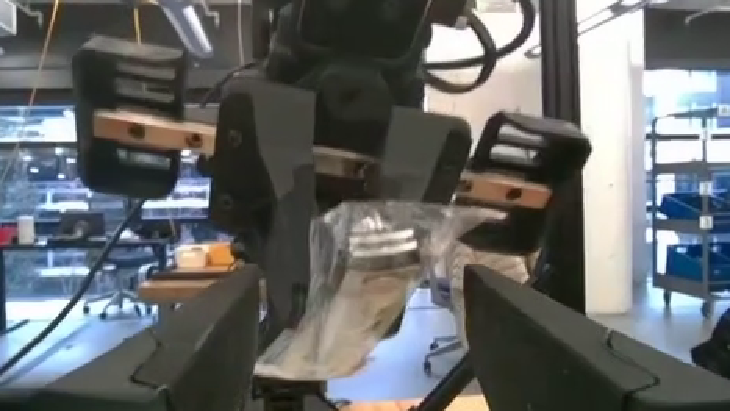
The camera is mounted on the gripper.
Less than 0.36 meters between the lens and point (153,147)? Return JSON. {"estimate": true}
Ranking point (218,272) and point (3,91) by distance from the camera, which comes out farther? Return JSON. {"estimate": "point (3,91)"}
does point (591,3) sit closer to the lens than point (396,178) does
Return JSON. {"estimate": false}
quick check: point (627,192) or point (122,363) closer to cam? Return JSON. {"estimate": "point (122,363)"}
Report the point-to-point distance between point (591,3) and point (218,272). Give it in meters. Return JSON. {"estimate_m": 3.39}
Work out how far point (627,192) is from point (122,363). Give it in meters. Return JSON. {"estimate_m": 4.48}
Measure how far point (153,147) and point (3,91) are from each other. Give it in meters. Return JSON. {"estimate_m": 5.07}
